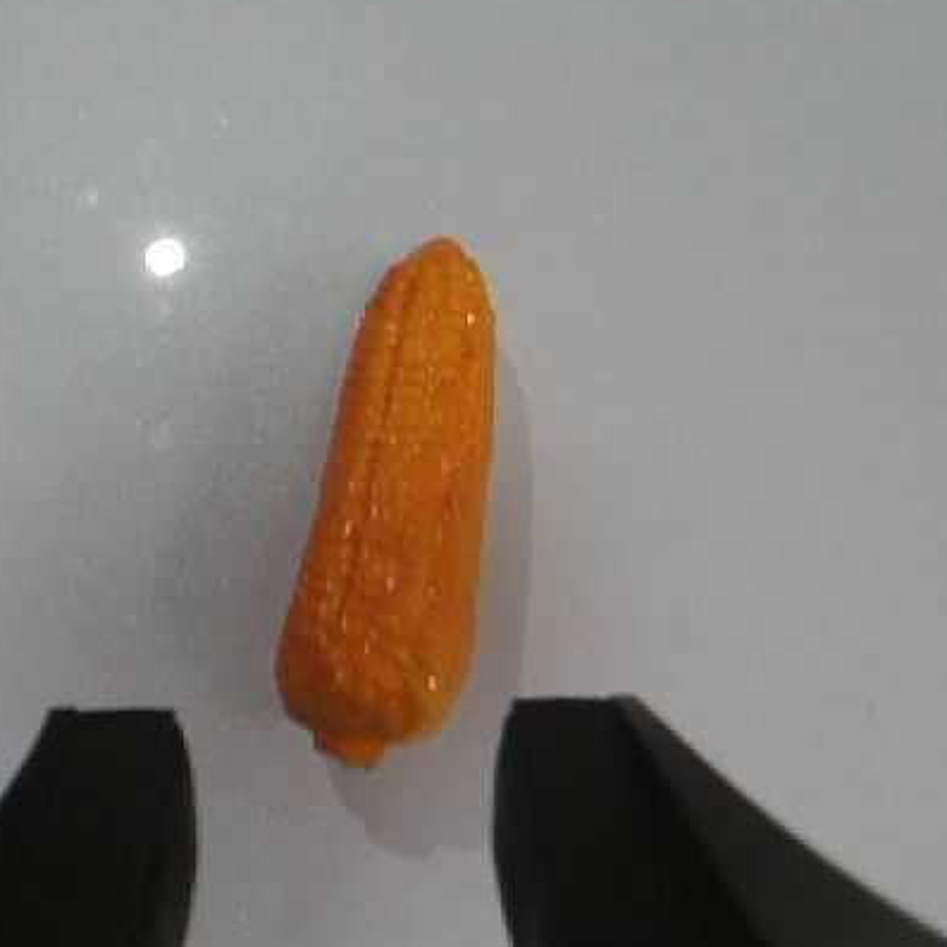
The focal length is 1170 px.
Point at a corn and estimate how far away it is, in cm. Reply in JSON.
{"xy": [378, 642], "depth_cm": 26.5}
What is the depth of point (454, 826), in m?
0.293
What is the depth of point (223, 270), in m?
0.343
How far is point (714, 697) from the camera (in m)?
0.295
